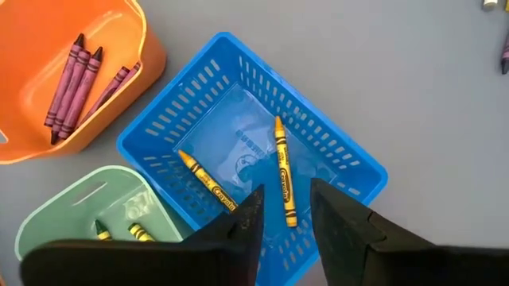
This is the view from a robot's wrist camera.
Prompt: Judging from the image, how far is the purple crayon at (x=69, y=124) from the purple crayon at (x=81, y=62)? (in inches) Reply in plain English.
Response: About 2.3 inches.

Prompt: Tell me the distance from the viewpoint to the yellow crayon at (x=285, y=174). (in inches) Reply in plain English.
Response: The yellow crayon at (x=285, y=174) sits about 8.4 inches away.

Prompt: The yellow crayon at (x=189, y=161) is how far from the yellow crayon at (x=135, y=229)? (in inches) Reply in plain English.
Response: Looks like 2.9 inches.

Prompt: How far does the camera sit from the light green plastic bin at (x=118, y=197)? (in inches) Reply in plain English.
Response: Maybe 8.7 inches.

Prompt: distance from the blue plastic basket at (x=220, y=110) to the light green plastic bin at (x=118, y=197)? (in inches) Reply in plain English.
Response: About 4.6 inches apart.

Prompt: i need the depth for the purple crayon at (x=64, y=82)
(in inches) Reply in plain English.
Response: Close to 9.1 inches.

